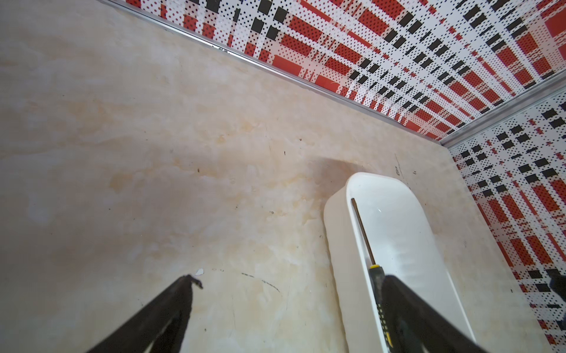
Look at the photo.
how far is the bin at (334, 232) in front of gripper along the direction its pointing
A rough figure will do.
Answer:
Approx. 14 cm.
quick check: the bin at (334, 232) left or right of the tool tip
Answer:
Right.
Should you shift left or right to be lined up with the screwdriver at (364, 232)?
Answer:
Right.
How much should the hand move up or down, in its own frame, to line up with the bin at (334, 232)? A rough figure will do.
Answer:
Down 9 cm.
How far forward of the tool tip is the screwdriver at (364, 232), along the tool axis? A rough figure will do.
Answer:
Approx. 17 cm.
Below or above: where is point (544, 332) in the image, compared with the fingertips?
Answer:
Below.
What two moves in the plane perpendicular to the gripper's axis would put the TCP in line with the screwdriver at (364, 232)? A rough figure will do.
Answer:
Right 13 cm, then down 13 cm.
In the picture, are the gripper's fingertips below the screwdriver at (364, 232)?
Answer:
Yes.
